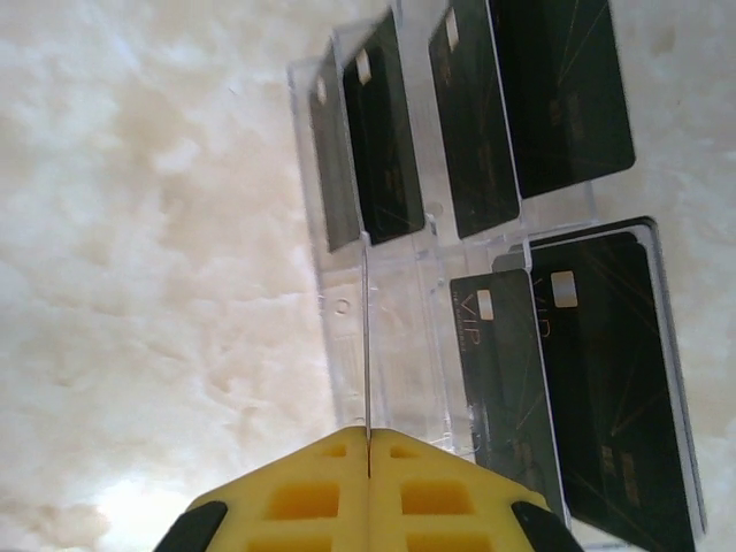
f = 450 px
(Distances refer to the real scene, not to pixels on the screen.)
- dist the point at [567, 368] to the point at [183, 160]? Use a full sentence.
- The distance separating the point at [567, 368] and the point at [183, 160] is roughly 212 millimeters.
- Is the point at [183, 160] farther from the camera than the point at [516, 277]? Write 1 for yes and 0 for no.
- 1
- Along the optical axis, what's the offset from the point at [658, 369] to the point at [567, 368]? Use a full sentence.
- Measured from the camera, the point at [567, 368] sits behind the point at [658, 369] by 24 millimeters.
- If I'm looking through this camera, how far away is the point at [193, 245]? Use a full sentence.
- Looking through the camera, the point at [193, 245] is about 241 millimeters away.
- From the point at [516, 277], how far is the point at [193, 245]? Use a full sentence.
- The Euclidean distance from the point at [516, 277] to the point at [193, 245] measures 171 millimeters.
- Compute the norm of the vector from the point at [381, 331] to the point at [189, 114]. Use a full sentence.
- The point at [381, 331] and the point at [189, 114] are 156 millimeters apart.
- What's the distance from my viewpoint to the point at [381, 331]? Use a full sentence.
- The estimated depth of the point at [381, 331] from the camera is 237 millimeters.
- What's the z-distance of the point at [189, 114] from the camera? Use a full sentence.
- The camera depth at the point at [189, 114] is 243 millimeters.
